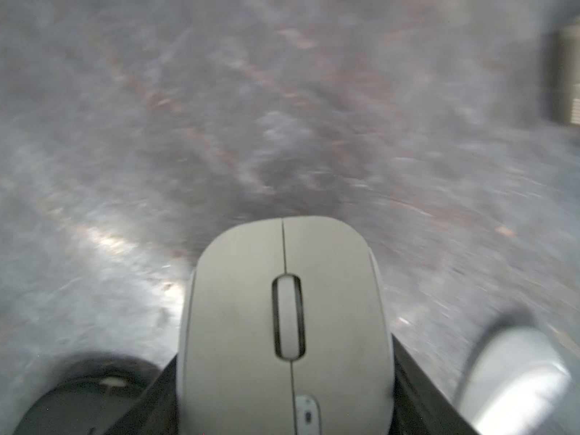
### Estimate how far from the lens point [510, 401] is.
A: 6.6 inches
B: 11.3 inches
A

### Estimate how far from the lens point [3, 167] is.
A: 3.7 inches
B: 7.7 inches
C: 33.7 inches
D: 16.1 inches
A

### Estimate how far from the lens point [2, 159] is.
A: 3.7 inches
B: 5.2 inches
A

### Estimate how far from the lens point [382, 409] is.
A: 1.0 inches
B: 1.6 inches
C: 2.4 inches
C

